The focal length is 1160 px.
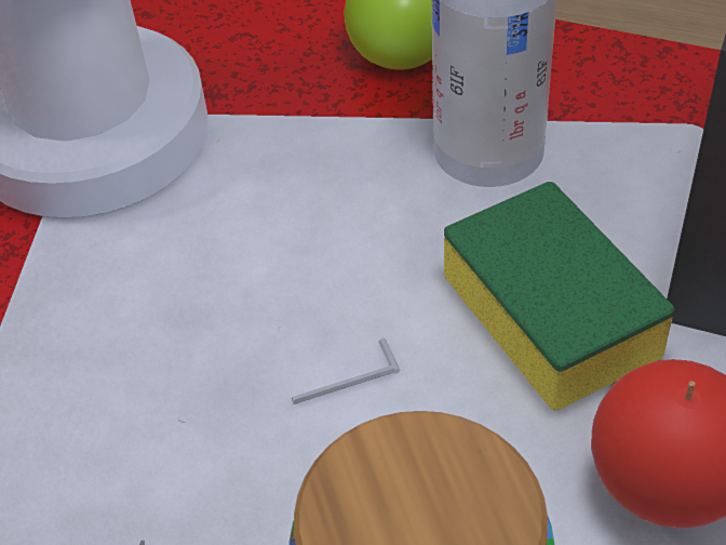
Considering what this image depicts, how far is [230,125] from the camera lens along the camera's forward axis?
0.705 metres

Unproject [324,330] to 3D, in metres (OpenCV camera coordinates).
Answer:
(-0.020, 0.030, 0.595)

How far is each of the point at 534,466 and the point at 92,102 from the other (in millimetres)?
309

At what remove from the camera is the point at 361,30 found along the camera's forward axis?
2.294 feet

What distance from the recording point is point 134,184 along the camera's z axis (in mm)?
650

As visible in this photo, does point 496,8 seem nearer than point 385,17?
Yes

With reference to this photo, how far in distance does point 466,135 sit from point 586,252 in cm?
10.5

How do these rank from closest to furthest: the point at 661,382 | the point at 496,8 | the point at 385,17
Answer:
the point at 661,382
the point at 496,8
the point at 385,17

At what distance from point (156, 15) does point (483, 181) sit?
0.276m

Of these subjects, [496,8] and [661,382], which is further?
[496,8]

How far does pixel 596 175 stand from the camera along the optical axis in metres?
0.659

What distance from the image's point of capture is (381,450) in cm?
37.0

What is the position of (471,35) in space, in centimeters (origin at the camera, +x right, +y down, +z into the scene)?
(5.4, -11.9, 58.2)

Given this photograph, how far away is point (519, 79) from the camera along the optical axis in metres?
0.602

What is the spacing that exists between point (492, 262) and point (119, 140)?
22.6 centimetres

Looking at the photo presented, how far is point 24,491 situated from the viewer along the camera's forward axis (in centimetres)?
54.1

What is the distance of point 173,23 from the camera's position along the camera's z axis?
0.780 meters

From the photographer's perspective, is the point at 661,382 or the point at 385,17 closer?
the point at 661,382

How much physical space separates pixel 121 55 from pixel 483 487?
1.226 feet

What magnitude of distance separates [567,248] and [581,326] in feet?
0.161

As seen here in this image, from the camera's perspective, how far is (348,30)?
2.344ft

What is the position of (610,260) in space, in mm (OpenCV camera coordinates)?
(121, -6, 566)

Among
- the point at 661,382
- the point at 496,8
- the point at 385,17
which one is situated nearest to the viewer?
the point at 661,382
